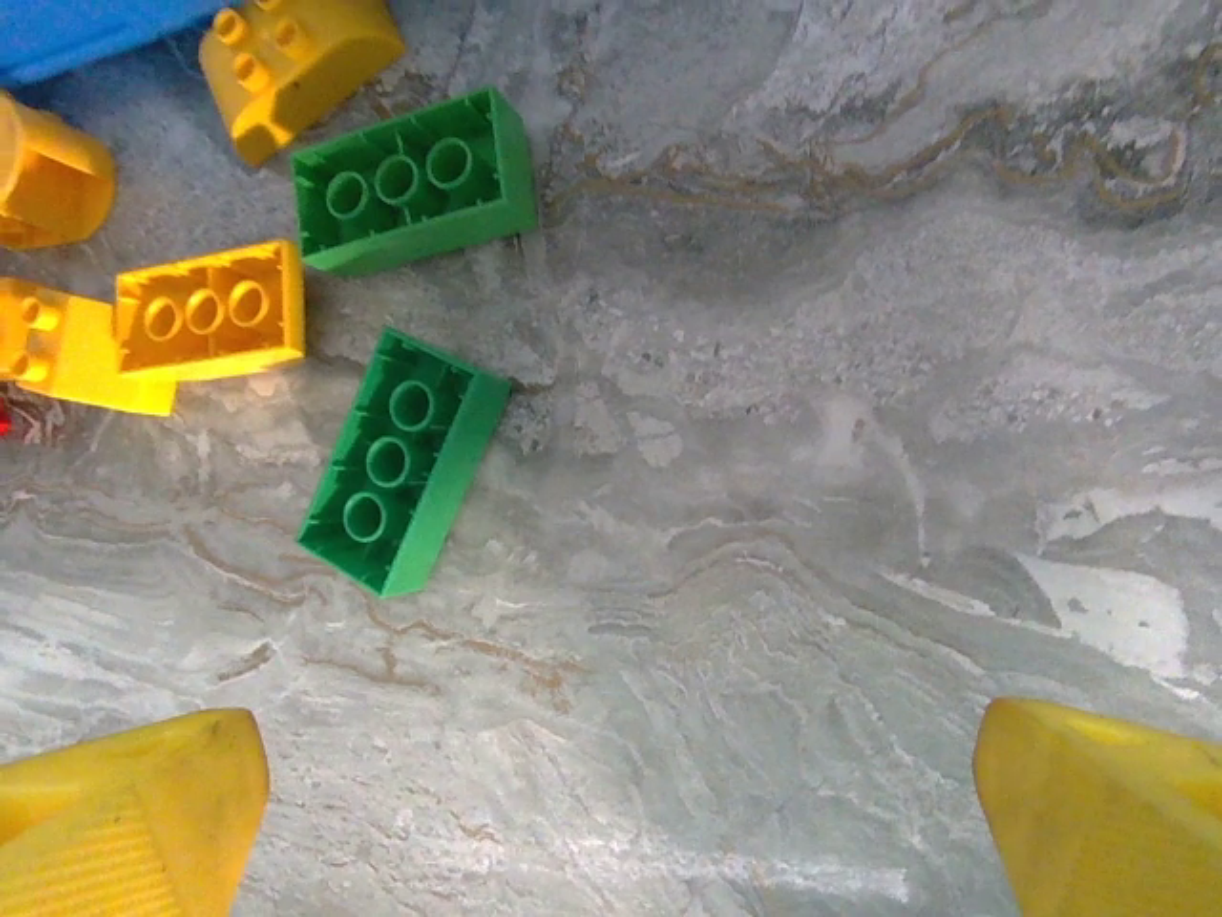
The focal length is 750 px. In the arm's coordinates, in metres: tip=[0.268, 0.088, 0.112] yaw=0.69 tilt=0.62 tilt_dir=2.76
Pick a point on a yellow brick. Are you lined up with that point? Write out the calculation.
Yellow brick: pixel (214, 316)
Spot straight below the gripper: (745, 634)
Error right in the image ~ -0.149 m
Error up in the image ~ 0.090 m
Image right, in the arm's axes = (cos(yaw), sin(yaw)) = (cos(0.69), sin(0.69)) = (0.771, 0.637)
Image up, in the arm's axes = (-sin(yaw), cos(yaw)) = (-0.637, 0.771)
Move = error right * image right + error up * image up = -0.149 * (0.771, 0.637) + 0.090 * (-0.637, 0.771) = (-0.172, -0.026) m
Goal = tip + move = (0.268, 0.088) + (-0.172, -0.026) = (0.096, 0.062) m
Length of the move = sqrt((-0.172)**2 + (-0.026)**2) = 0.174 m
Lined up (within 0.02 m)? 0.174 >= 0.02, so no
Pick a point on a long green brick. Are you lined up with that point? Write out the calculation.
Long green brick: pixel (422, 421)
Spot straight below the gripper: (745, 634)
Error right in the image ~ -0.081 m
Error up in the image ~ 0.055 m
Image right, in the arm's axes = (cos(yaw), sin(yaw)) = (cos(0.69), sin(0.69)) = (0.771, 0.637)
Image up, in the arm's axes = (-sin(yaw), cos(yaw)) = (-0.637, 0.771)
Move = error right * image right + error up * image up = -0.081 * (0.771, 0.637) + 0.055 * (-0.637, 0.771) = (-0.097, -0.009) m
Goal = tip + move = (0.268, 0.088) + (-0.097, -0.009) = (0.171, 0.079) m
Length of the move = sqrt((-0.097)**2 + (-0.009)**2) = 0.097 m
Lined up (within 0.02 m)? 0.097 >= 0.02, so no
